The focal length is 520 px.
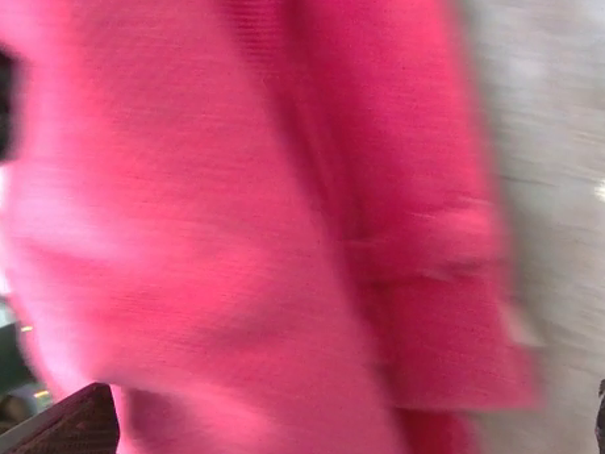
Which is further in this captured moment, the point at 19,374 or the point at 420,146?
the point at 19,374

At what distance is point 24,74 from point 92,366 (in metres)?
0.049

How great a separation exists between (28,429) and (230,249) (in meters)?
0.039

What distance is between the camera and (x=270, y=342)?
0.305 feet

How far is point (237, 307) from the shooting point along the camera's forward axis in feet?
0.293

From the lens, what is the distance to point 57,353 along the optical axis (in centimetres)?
9.5

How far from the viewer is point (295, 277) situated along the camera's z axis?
0.092 m

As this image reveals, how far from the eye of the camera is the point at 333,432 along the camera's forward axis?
100 mm

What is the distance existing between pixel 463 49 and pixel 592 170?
0.034 metres

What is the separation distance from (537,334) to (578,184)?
3.4 cm

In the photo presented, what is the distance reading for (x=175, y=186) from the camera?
0.085 metres

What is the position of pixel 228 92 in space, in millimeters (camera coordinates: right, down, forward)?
(-12, -22, 86)

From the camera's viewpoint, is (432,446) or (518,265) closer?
(518,265)

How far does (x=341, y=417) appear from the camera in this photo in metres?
0.100

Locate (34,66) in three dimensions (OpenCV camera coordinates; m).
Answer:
(-0.041, -0.025, 0.083)

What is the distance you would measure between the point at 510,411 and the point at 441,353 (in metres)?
0.023

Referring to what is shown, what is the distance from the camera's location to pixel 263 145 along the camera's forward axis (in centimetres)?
8.8

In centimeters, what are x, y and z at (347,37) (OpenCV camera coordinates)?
(0.9, -3.8, 10.1)

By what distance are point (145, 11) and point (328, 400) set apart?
0.075 m

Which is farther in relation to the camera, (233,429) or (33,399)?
(33,399)

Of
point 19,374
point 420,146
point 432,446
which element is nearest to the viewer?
point 420,146

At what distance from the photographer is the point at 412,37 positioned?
96mm

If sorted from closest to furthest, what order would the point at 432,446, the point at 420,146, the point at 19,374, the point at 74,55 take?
the point at 74,55, the point at 420,146, the point at 432,446, the point at 19,374
